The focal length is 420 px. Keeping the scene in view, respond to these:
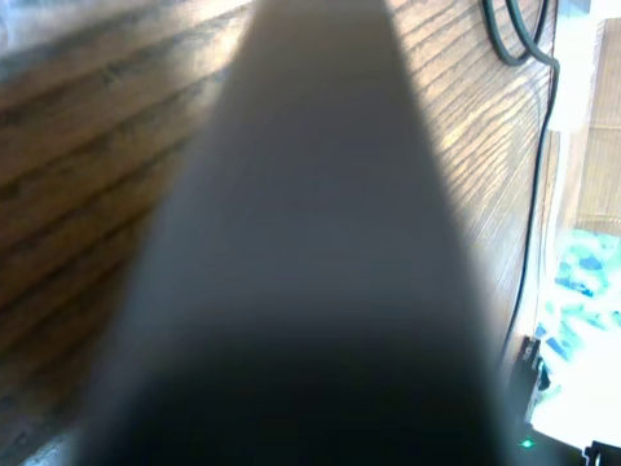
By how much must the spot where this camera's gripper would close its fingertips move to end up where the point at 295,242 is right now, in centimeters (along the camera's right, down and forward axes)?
(-1.0, -3.1, 2.1)

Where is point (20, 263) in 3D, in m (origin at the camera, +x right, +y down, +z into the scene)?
(-0.047, 0.005, 0.071)

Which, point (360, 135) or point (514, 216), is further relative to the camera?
point (514, 216)

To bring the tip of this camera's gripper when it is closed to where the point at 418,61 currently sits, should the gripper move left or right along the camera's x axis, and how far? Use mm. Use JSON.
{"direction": "right", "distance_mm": 37}

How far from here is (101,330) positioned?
83 mm

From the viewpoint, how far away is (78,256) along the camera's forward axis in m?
0.078

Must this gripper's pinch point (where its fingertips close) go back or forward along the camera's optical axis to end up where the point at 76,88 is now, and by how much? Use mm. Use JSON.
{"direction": "back", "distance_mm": 22}

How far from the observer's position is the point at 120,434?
3.42 inches

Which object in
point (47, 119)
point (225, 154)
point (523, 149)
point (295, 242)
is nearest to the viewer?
point (47, 119)

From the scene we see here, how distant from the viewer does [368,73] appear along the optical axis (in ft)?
0.440

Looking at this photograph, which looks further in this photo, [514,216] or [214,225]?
[514,216]

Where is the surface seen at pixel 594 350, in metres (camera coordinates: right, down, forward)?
(0.682, 0.282, 0.955)

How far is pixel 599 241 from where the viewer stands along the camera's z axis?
0.814 metres

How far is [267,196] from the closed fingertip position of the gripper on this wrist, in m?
0.047

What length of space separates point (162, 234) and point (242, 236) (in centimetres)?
2.0

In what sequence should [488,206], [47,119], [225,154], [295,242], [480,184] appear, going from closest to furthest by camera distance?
[47,119]
[225,154]
[295,242]
[480,184]
[488,206]

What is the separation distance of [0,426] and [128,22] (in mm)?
73

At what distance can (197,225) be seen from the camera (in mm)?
92

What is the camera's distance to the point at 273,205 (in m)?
0.108

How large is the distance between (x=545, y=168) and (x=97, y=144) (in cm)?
44.2

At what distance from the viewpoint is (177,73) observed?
3.39 inches

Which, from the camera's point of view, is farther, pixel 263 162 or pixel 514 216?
pixel 514 216

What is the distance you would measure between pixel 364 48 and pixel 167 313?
97mm

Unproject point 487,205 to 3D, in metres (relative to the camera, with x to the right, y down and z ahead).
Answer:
(0.118, -0.019, 0.274)

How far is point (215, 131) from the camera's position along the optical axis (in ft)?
0.303
